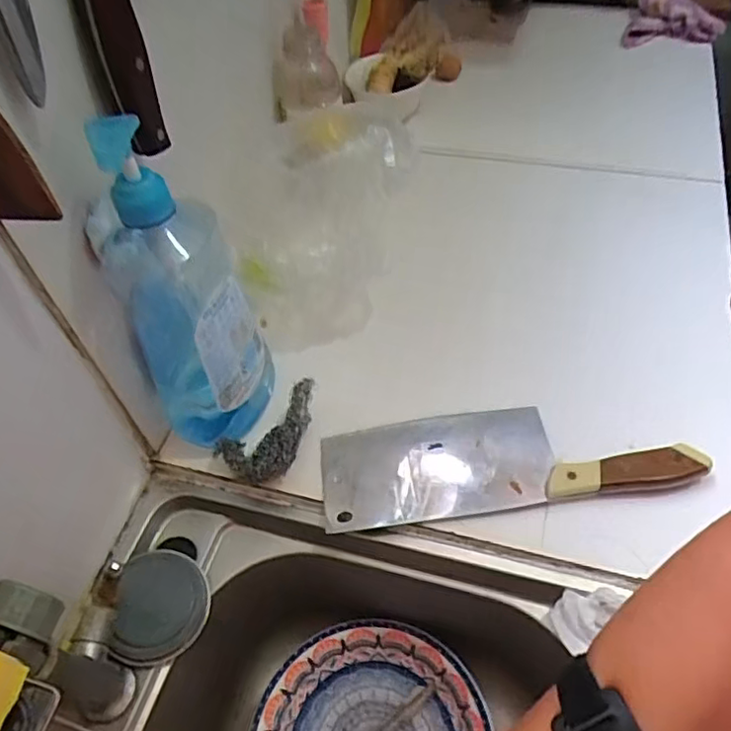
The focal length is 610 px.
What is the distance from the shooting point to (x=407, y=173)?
56.3 cm

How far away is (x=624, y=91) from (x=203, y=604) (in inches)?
40.45

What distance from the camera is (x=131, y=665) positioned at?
0.45 meters

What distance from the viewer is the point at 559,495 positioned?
18.82 inches

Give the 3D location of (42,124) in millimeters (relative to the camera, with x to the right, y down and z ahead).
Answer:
(-180, -134, 340)

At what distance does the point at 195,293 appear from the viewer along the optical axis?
0.45m

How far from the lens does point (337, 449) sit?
522 millimetres

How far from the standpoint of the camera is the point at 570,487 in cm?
47.8

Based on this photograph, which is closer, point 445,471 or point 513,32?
point 445,471

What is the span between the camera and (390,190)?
20.65 inches

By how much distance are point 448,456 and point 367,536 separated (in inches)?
3.68

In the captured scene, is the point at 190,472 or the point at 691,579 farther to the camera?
the point at 190,472

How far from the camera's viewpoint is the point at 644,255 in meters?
0.78

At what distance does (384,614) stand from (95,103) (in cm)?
47.7

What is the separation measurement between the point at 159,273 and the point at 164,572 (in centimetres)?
23.6

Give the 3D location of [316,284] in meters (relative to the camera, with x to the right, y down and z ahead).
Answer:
(-0.045, -0.075, 0.565)

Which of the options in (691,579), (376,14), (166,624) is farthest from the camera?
(376,14)

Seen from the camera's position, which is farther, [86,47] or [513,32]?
[513,32]

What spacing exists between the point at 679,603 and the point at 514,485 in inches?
8.48

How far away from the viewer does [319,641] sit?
560mm

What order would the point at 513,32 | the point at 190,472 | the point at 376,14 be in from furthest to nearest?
the point at 513,32 → the point at 376,14 → the point at 190,472

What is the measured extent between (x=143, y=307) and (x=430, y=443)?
25.3 cm

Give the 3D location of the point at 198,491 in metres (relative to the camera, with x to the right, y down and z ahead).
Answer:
(-0.146, 0.110, 0.531)
